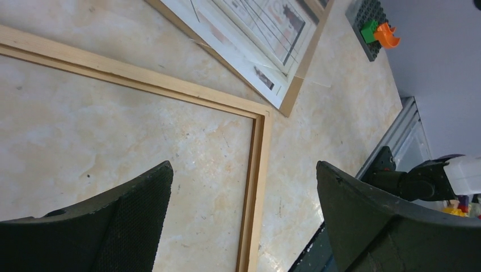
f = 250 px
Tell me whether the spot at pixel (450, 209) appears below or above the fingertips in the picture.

below

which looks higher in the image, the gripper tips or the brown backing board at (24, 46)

the brown backing board at (24, 46)

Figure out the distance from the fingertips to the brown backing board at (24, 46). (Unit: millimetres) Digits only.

210

